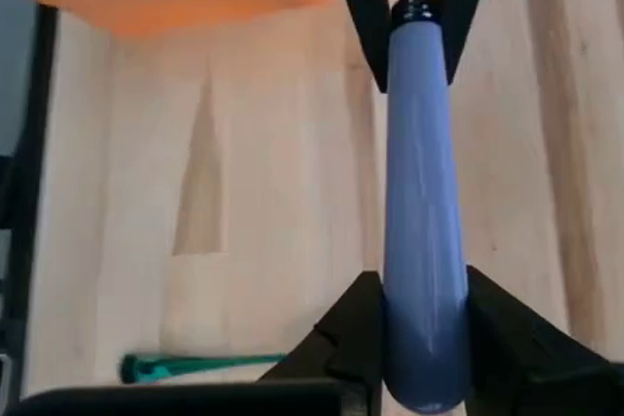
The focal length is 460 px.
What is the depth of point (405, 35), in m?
0.11
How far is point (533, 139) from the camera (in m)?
0.23
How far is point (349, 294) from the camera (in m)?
0.09
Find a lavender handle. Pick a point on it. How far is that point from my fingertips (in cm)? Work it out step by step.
Where the fingertips would meet: at (415, 291), depth ≈ 10.9 cm
Lavender handle: at (427, 331), depth ≈ 8.1 cm
Ahead = object depth - fingertip depth = 8.1 - 10.9 = -2.8 cm
Right of the fingertips ≈ -0.1 cm
Down from the fingertips ≈ 0.2 cm
Total distance = sqrt(ahead^2 + right^2 + down^2) = sqrt((-2.8)^2 + (-0.1)^2 + 0.2^2) = 2.8 cm
